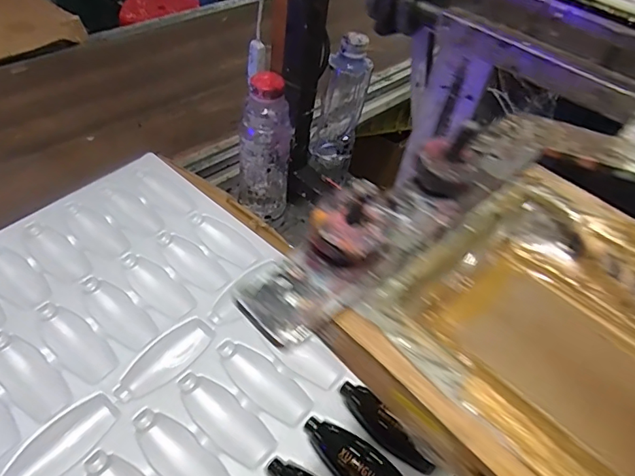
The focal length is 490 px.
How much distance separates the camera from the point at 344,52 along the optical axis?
57.4cm

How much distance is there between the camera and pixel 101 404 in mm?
452

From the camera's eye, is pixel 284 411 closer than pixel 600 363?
No

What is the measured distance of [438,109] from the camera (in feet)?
1.440

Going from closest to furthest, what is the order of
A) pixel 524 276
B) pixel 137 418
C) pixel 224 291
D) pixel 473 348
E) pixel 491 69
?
1. pixel 473 348
2. pixel 524 276
3. pixel 491 69
4. pixel 137 418
5. pixel 224 291

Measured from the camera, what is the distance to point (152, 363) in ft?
1.588

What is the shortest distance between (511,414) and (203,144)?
0.783m

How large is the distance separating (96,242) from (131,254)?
4.5cm

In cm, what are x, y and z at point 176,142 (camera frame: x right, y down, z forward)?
(-25.0, -17.0, 85.6)

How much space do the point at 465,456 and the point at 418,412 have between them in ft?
0.065

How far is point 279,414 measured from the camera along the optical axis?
45.5 cm

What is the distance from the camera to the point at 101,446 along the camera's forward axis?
42.4 cm

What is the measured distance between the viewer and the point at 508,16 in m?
0.364

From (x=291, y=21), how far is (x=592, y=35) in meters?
0.312

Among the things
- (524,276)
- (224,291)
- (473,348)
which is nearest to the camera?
(473,348)

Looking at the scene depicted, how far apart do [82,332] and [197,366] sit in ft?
0.420

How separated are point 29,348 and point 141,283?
0.128m

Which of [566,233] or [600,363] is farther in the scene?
[566,233]

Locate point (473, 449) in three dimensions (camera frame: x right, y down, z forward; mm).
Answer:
(51, 69, 162)

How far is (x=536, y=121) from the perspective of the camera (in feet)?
0.966

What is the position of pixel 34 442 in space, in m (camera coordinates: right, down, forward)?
(-0.250, 0.180, 0.421)

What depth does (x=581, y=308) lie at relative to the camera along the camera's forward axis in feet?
0.769

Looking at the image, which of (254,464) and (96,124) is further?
(96,124)
